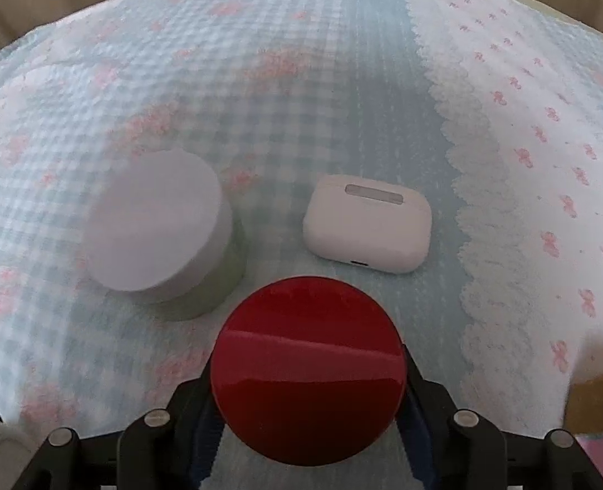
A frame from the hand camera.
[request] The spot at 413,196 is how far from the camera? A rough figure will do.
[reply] Somewhere near 15cm.
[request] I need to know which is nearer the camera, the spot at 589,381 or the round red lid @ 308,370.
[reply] the round red lid @ 308,370
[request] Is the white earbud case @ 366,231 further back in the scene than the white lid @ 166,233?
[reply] Yep
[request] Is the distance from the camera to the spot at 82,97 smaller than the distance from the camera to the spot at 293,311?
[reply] Nope
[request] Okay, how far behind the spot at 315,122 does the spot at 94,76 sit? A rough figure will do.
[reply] The gap is 7cm.
